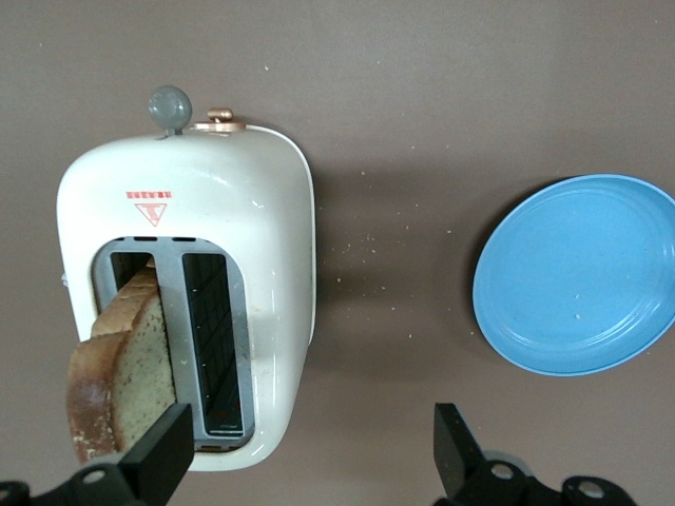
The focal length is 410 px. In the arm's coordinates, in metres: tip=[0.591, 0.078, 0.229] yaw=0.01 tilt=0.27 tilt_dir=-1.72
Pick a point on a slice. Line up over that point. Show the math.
Slice: at (120, 378)
Going straight down, the gripper lands at: (340, 234)
Gap right in the picture ≈ -0.097 m
Gap up in the picture ≈ -0.005 m
Picture right, in the arm's axes = (cos(yaw), sin(yaw)) = (cos(0.01), sin(0.01)) = (1.000, 0.010)
Picture up, in the arm's axes = (-sin(yaw), cos(yaw)) = (-0.010, 1.000)
Move = gap right * picture right + gap up * picture up = -0.097 * (1.000, 0.010) + (-0.005) * (-0.010, 1.000) = (-0.097, -0.006) m
New position = tip + move = (0.591, 0.078) + (-0.097, -0.006) = (0.494, 0.072) m
Length of the move = sqrt((-0.097)^2 + (-0.006)^2) = 0.097 m
Lined up before moving (within 0.02 m)? 0.097 >= 0.02, so no
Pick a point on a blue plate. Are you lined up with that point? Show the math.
Blue plate: at (575, 278)
Going straight down, the gripper lands at: (340, 234)
Gap right in the picture ≈ 0.225 m
Gap up in the picture ≈ -0.043 m
Picture right, in the arm's axes = (cos(yaw), sin(yaw)) = (cos(0.01), sin(0.01)) = (1.000, 0.010)
Picture up, in the arm's axes = (-sin(yaw), cos(yaw)) = (-0.010, 1.000)
Move = gap right * picture right + gap up * picture up = 0.225 * (1.000, 0.010) + (-0.043) * (-0.010, 1.000) = (0.225, -0.041) m
New position = tip + move = (0.591, 0.078) + (0.225, -0.041) = (0.816, 0.037) m
Length of the move = sqrt(0.225^2 + (-0.041)^2) = 0.229 m
Lined up (within 0.02 m)? 0.229 >= 0.02, so no
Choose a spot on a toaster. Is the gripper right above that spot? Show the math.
Toaster: at (209, 200)
Going straight down, the gripper lands at: (340, 234)
Gap right in the picture ≈ -0.061 m
Gap up in the picture ≈ 0.070 m
Picture right, in the arm's axes = (cos(yaw), sin(yaw)) = (cos(0.01), sin(0.01)) = (1.000, 0.010)
Picture up, in the arm's axes = (-sin(yaw), cos(yaw)) = (-0.010, 1.000)
Move = gap right * picture right + gap up * picture up = -0.061 * (1.000, 0.010) + 0.070 * (-0.010, 1.000) = (-0.062, 0.069) m
New position = tip + move = (0.591, 0.078) + (-0.062, 0.069) = (0.529, 0.147) m
Length of the move = sqrt((-0.062)^2 + 0.069^2) = 0.093 m
Lined up (within 0.02 m)? 0.093 >= 0.02, so no
